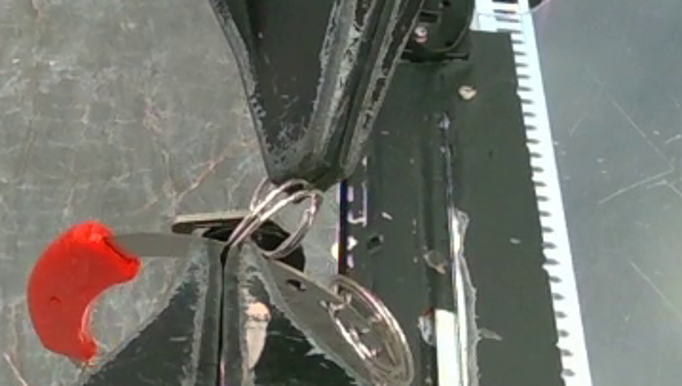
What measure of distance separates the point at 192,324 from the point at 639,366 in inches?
15.79

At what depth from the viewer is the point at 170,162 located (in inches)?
19.34

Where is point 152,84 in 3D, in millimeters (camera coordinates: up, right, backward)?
(71, -124, -524)

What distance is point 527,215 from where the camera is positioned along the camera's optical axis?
1.643 ft

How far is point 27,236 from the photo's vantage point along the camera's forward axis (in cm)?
44.9

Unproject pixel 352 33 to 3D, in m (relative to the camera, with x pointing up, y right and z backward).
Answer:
(0.028, 0.002, -0.142)

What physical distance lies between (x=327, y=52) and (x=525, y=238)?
367mm

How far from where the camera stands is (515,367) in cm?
44.3

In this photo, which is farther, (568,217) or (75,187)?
(568,217)

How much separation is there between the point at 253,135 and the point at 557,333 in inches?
8.20

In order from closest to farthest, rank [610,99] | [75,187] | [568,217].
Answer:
1. [75,187]
2. [568,217]
3. [610,99]

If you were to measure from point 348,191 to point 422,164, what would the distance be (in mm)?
51

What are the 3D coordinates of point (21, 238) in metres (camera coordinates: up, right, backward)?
(-0.026, -0.181, -0.447)

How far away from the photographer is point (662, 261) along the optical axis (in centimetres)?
49.7

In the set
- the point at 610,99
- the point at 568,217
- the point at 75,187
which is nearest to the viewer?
the point at 75,187

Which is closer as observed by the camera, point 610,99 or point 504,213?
point 504,213

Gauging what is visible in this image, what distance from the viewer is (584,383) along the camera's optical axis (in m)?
0.447

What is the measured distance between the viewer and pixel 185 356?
0.091 m

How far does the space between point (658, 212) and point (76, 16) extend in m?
0.395

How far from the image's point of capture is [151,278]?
17.53 inches

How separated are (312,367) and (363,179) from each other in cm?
41.4

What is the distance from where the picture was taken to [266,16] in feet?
0.520

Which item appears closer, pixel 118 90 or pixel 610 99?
pixel 118 90
